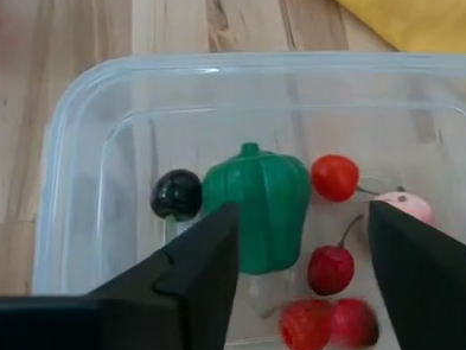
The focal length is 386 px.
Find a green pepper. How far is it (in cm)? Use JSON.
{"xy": [256, 209], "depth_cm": 15.7}
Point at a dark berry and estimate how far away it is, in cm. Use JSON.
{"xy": [177, 191], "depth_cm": 17.7}
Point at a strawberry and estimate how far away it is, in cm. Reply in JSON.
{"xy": [306, 326], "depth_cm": 16.6}
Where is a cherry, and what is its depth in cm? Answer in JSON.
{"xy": [332, 270], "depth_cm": 17.9}
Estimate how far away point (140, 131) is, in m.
0.21
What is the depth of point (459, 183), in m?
0.22
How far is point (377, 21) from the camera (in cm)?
24.8
